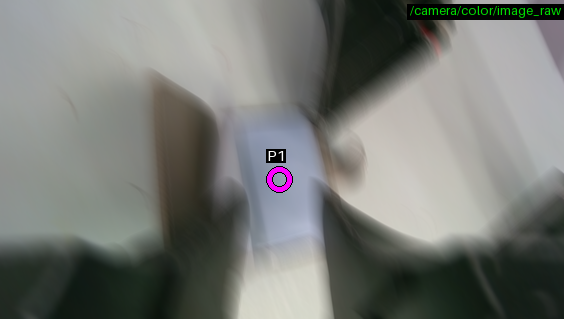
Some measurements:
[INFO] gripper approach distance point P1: 4.1 cm
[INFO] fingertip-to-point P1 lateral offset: Left by 0.1 cm
